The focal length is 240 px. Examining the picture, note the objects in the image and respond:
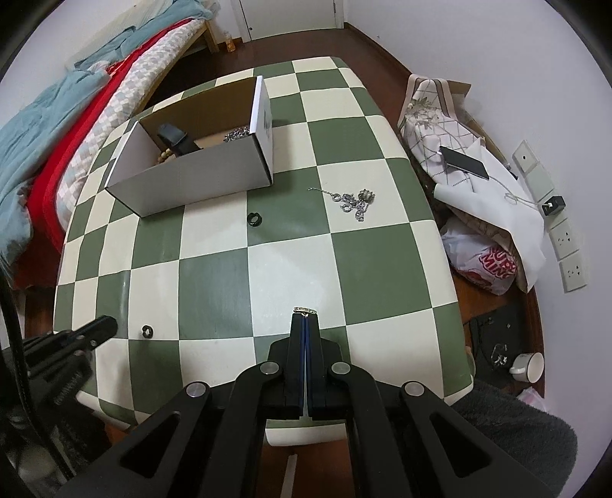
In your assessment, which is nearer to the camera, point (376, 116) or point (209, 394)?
point (209, 394)

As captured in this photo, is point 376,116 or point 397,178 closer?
point 397,178

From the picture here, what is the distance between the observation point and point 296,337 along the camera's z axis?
10.0cm

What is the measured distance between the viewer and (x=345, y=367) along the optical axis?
0.08 m

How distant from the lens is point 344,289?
0.19 meters

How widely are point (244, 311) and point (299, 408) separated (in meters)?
0.13

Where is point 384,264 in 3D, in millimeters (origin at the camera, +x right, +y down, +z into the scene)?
(67, 4, 190)

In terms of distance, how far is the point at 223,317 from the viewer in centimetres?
19.0

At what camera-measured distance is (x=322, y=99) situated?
0.27 m

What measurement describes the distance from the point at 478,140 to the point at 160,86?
2141 millimetres

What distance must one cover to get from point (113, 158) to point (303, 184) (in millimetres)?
392

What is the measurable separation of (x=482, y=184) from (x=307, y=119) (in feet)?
1.63

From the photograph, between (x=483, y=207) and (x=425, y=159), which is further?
(x=425, y=159)

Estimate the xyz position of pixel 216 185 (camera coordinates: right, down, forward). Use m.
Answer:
(-0.087, -0.074, 0.214)

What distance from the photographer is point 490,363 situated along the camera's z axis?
472 mm

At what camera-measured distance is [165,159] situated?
0.878 ft

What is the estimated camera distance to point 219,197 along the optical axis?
23.2cm

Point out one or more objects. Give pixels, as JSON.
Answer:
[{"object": "chunky chain", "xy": [237, 135]}, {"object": "black band", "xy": [176, 140]}]
